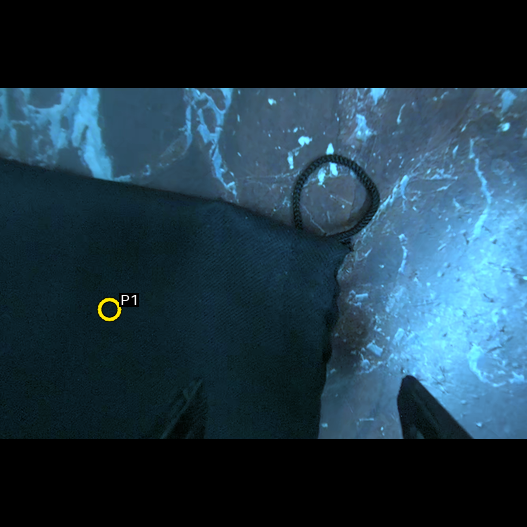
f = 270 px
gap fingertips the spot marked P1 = 10.2 cm
